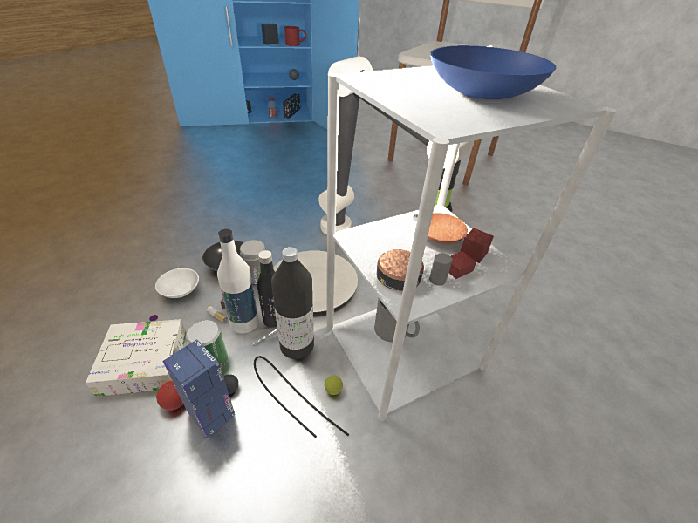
Prompt: In three-dimensional space, how far apart are the cube at <476, 244> and the cylinder at <440, 268>? A rough figure will do. Use a full sentence.
Response: The distance separating the cube at <476, 244> and the cylinder at <440, 268> is roughly 12 cm.

Prompt: What's the distance between the block at <461, 265> and the surface at <304, 84>? A rough figure will do. Use a full sentence.
Response: The actual distance between the block at <461, 265> and the surface at <304, 84> is close to 171 cm.

Prompt: distance from camera to the surface at <177, 98>? A rough figure will do. Use a full sentence.
Response: The camera sees the surface at <177, 98> at a depth of 190 cm.

